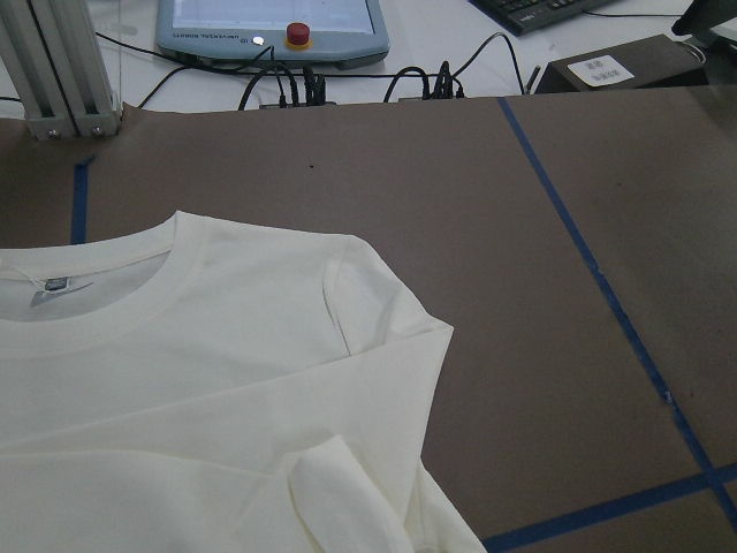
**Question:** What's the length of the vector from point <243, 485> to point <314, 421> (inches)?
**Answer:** about 2.3 inches

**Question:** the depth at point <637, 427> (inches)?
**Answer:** about 14.8 inches

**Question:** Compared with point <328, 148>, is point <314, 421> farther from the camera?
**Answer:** nope

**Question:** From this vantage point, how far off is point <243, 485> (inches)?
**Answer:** about 12.5 inches

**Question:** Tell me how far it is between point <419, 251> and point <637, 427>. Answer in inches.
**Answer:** about 8.0 inches

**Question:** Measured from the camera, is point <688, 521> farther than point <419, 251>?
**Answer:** nope

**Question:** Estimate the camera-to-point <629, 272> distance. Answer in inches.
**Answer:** about 17.9 inches

